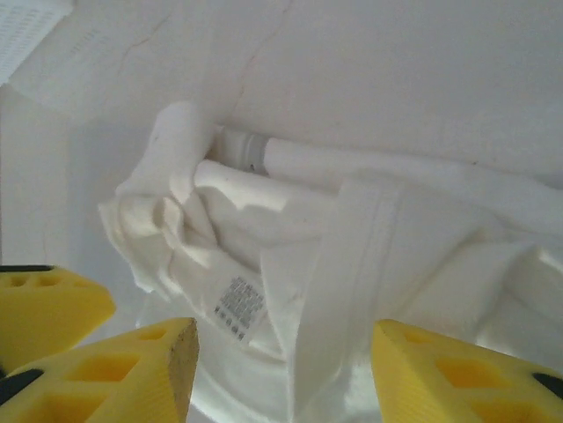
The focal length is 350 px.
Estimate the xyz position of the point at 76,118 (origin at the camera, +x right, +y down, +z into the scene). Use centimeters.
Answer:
(-22.1, -10.1, 37.1)

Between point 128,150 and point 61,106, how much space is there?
0.168 metres

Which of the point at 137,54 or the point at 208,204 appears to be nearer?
the point at 208,204

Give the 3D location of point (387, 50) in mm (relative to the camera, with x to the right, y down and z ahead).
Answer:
(50, -74, 158)

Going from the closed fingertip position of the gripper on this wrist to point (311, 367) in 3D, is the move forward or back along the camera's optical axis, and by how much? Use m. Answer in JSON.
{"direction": "forward", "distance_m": 0.026}

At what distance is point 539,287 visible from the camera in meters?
0.123

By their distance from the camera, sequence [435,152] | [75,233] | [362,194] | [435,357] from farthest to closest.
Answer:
1. [75,233]
2. [435,152]
3. [362,194]
4. [435,357]

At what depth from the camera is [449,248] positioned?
114mm

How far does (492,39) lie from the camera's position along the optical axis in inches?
5.23

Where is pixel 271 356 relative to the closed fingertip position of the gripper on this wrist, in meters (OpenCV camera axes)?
(-0.005, 0.026, 0.049)

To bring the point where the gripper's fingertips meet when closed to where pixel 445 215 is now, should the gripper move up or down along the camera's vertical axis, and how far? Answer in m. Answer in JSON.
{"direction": "up", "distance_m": 0.032}

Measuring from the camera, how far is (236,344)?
0.504 feet

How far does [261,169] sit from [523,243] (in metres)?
0.116

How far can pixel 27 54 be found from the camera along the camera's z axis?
0.435 meters

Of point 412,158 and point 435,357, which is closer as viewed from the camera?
point 435,357

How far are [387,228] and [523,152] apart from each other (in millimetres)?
61

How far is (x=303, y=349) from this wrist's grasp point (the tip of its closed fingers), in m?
0.031

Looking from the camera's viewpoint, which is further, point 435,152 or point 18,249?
point 18,249

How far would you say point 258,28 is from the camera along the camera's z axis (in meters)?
0.207

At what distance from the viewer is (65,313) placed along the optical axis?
0.515 ft

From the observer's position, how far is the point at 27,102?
0.466 m

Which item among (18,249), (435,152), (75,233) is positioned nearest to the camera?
(435,152)

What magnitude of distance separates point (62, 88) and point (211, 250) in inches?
13.62

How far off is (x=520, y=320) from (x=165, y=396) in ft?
0.410

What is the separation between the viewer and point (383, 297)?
114 mm

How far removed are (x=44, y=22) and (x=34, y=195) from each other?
0.213 m

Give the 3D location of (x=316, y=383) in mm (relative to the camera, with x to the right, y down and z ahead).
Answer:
(13, 60, 121)
